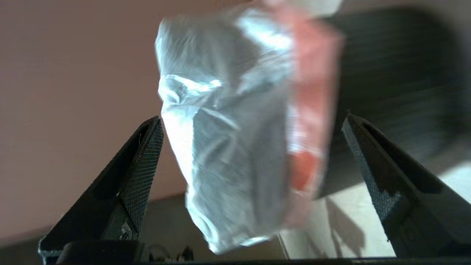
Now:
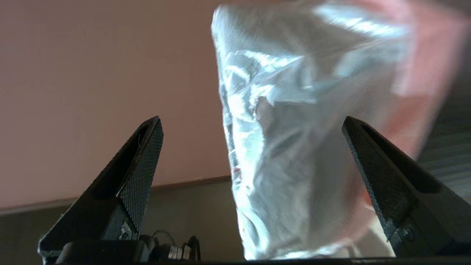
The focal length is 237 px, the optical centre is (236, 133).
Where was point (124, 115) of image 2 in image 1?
[107, 132]
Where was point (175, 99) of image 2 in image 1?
[156, 111]
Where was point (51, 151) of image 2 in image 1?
[38, 175]
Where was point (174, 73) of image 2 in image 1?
[151, 87]
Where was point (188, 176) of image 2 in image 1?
[177, 184]
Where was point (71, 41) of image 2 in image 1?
[48, 66]
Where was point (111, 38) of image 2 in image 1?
[87, 60]
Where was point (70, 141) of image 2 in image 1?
[56, 163]
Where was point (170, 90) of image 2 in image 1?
[149, 103]
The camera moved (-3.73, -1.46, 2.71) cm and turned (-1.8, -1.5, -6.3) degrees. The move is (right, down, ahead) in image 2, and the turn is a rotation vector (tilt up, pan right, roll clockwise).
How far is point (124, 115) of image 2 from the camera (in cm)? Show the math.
Match in image 1: (107, 132)
Lens distortion: small
With the camera's turn undone = (107, 132) rotated by (1.8, 1.5, 6.3) degrees = (116, 111)
Shift in x = 116 − 124 = -8 px, too small to triangulate
Depth ≈ 70.3 cm
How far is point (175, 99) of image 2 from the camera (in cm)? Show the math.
Match in image 1: (156, 111)
Lens distortion: small
With the camera's turn undone = (156, 111) rotated by (1.8, 1.5, 6.3) degrees = (166, 95)
Shift in x = 166 − 175 = -9 px, too small to triangulate
Depth ≈ 71.1 cm
